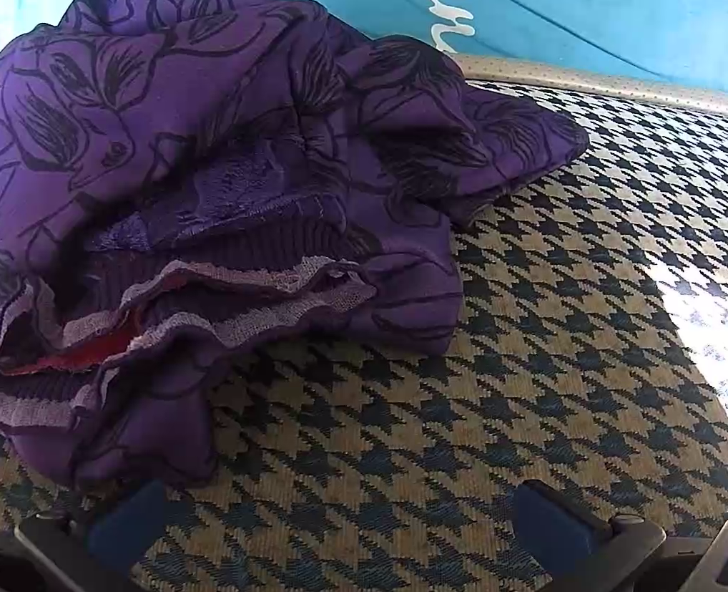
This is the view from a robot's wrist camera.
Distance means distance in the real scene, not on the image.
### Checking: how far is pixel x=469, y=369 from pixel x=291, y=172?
Pixel x=469, y=369 and pixel x=291, y=172 sit about 0.103 m from each other.

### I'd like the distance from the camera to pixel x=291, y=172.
From the viewpoint of this photo, pixel x=291, y=172 is 0.186 m away.

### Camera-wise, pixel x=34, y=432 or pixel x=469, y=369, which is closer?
Between pixel x=469, y=369 and pixel x=34, y=432, the nearer to the camera turns out to be pixel x=34, y=432.

